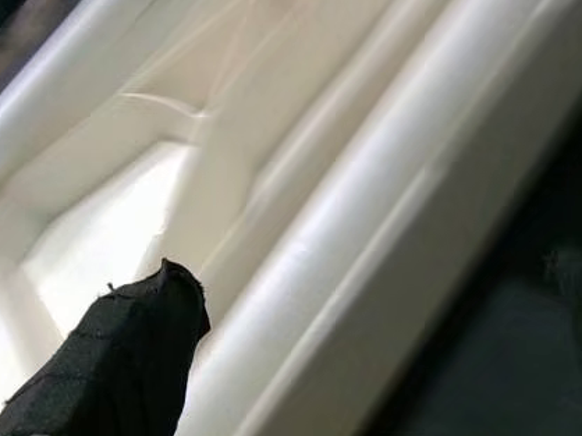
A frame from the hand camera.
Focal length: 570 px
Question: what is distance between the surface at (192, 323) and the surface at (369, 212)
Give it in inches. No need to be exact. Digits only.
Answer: 2

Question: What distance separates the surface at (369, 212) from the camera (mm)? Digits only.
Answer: 139

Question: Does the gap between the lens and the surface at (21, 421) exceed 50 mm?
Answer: yes

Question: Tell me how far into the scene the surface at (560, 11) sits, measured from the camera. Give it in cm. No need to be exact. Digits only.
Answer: 15

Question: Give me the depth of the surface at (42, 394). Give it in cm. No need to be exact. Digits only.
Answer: 7

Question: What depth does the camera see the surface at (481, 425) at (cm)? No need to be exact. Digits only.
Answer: 14

